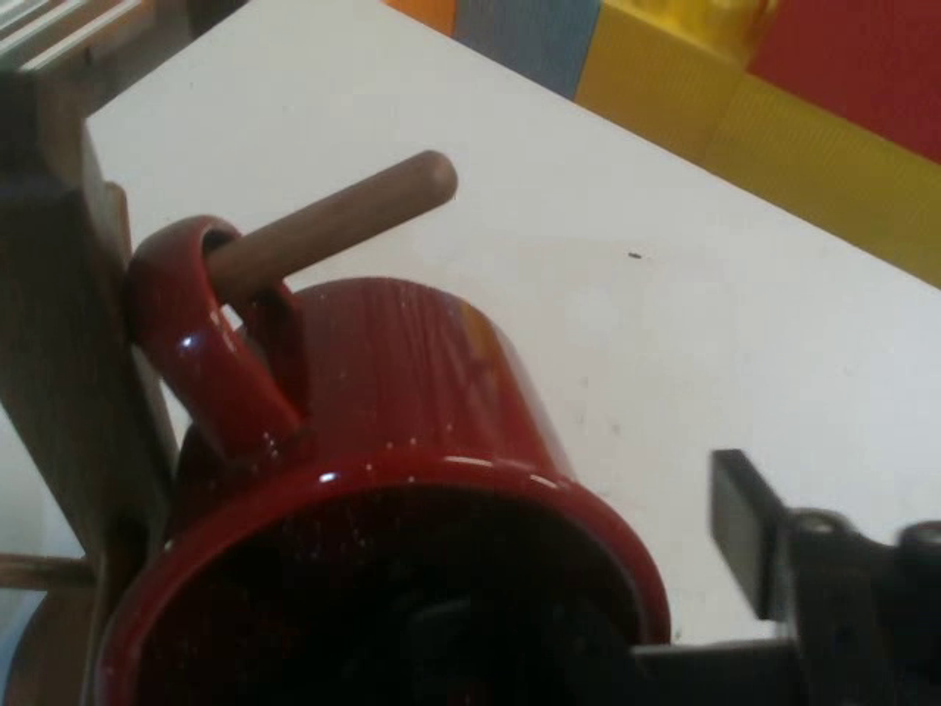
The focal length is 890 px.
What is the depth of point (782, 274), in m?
0.57
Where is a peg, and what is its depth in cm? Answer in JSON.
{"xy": [331, 224], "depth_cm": 14.9}
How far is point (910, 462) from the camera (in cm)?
50.2
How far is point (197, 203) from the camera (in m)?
0.53
